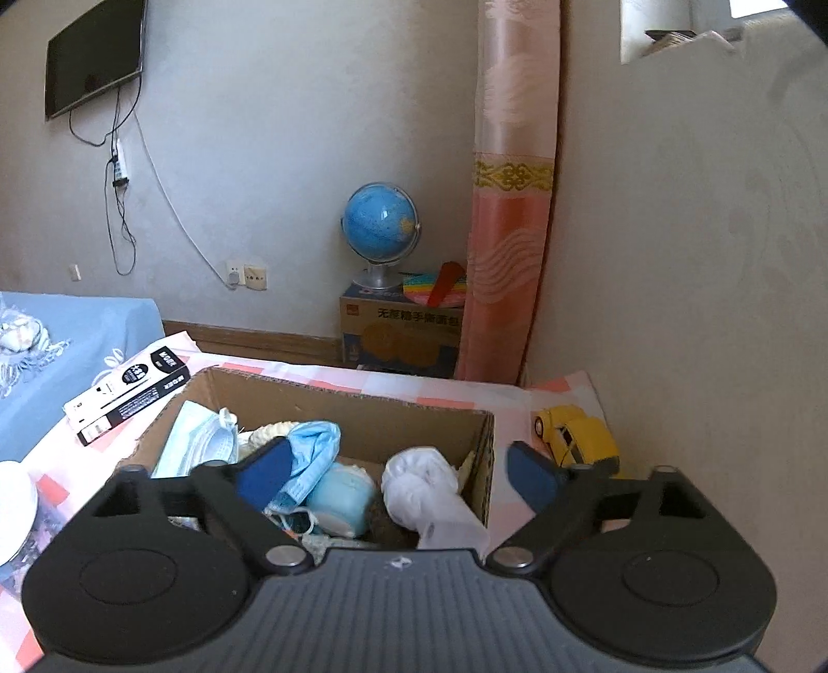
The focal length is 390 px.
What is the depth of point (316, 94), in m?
0.93
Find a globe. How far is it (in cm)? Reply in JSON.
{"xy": [382, 228], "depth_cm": 92.5}
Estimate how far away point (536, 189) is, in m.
0.63
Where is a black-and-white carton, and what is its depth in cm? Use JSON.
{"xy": [123, 393], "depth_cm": 33.4}
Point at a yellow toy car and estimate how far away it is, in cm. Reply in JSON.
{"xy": [579, 434], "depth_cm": 27.9}
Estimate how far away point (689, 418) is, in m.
0.20
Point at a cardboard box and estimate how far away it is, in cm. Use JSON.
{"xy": [363, 409], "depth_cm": 27.1}
